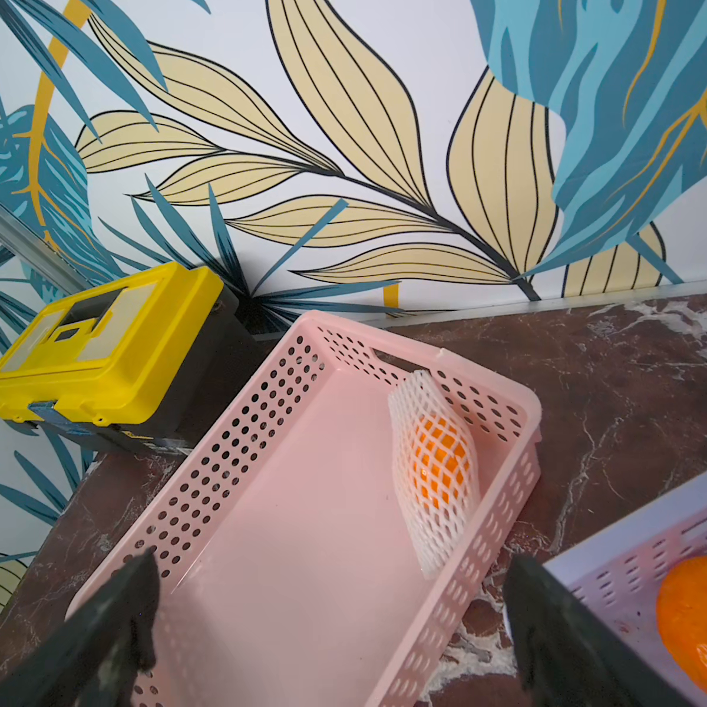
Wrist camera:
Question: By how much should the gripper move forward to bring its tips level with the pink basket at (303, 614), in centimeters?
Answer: about 13.7 centimeters

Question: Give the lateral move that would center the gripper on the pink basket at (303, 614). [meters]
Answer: left 0.021 meters

